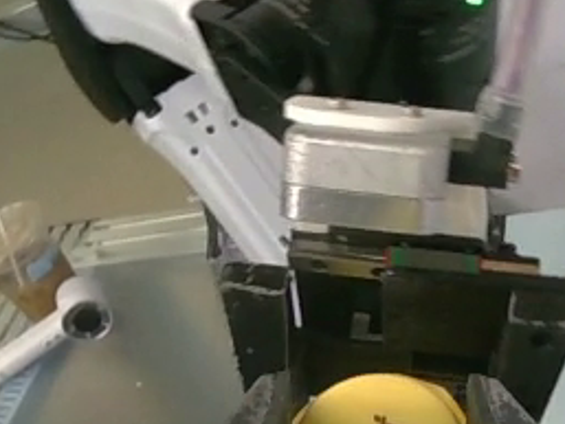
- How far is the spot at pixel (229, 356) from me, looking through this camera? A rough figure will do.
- 0.86m
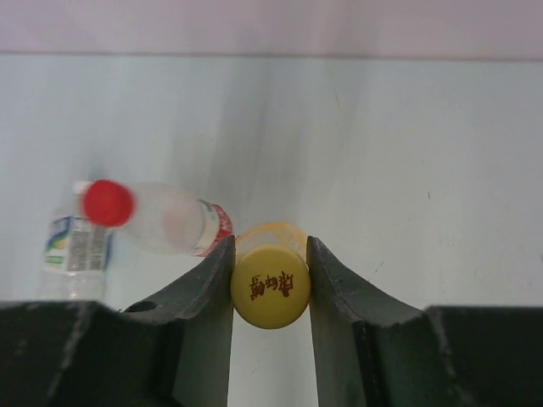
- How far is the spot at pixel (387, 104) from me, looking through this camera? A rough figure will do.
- 0.43m
